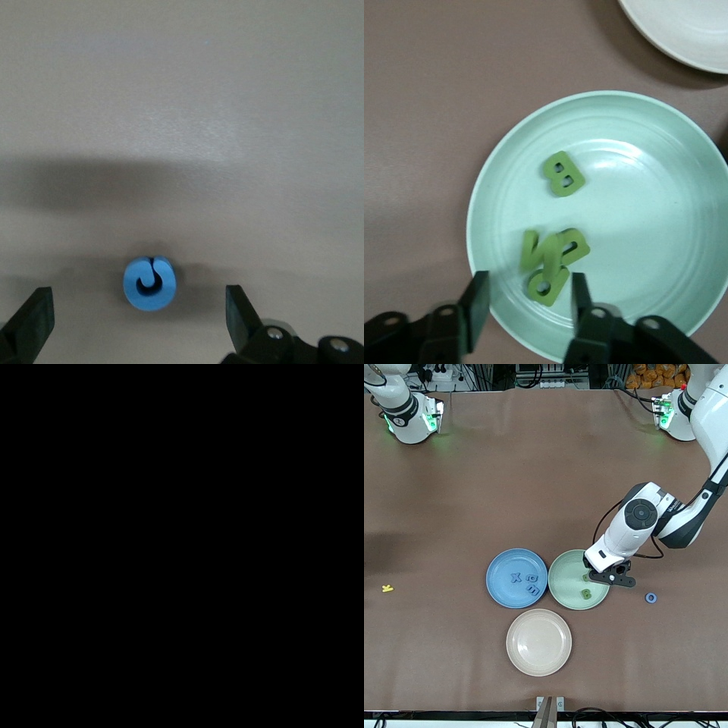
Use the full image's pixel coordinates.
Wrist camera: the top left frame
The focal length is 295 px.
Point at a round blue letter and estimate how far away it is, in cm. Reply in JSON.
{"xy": [149, 283], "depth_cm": 17.5}
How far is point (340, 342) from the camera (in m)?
0.095
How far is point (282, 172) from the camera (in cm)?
18.2
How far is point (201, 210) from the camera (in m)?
0.183
